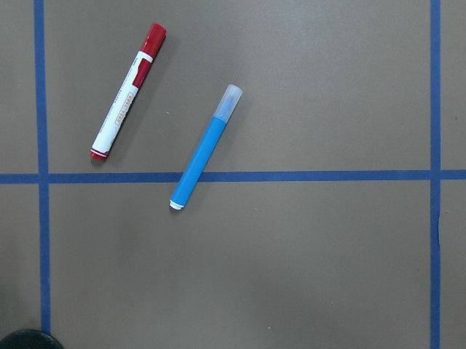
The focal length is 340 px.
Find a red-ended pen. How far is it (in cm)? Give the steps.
Pixel: (151, 45)
Opposite edges: (95, 159), (160, 25)
Span in the image = √((160 - 95)² + (159 - 25)²) = 149 px
Real span ≈ 14.4 cm
Distance = focal length × real span / span in the image = 340 × 14.4 / 149 = 32.9 cm
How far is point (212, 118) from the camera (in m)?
0.328
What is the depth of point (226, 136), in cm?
33.7
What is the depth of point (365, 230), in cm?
33.7
